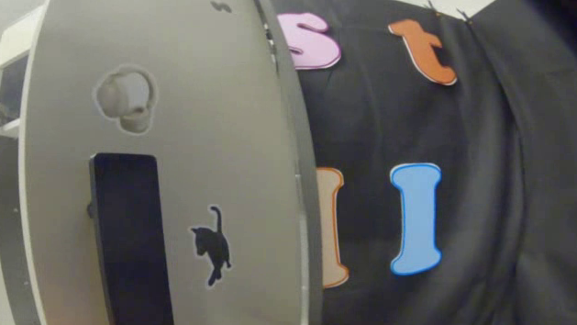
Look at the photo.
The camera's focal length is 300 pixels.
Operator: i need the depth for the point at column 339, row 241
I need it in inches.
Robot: Roughly 25 inches
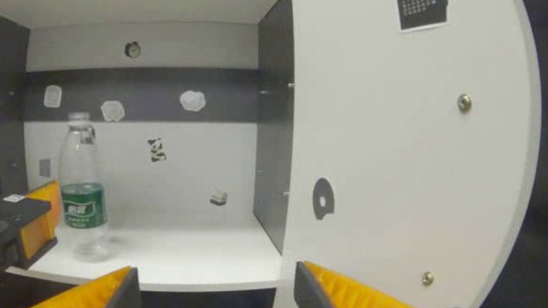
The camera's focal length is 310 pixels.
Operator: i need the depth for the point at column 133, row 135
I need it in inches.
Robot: Roughly 21 inches
